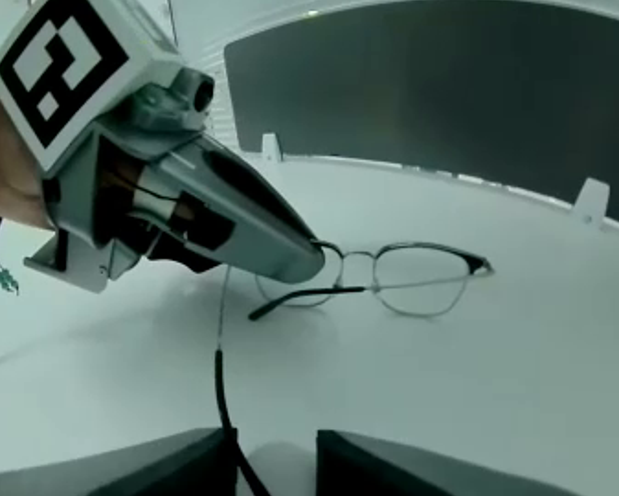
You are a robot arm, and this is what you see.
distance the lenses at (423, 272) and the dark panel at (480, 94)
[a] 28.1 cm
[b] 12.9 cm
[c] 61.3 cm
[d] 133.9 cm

[a] 28.1 cm

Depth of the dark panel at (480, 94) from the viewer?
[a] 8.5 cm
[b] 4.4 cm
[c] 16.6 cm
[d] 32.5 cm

[d] 32.5 cm

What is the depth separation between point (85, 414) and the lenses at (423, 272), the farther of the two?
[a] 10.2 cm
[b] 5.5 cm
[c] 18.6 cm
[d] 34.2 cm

[a] 10.2 cm

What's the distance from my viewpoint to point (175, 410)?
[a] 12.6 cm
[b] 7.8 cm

[a] 12.6 cm

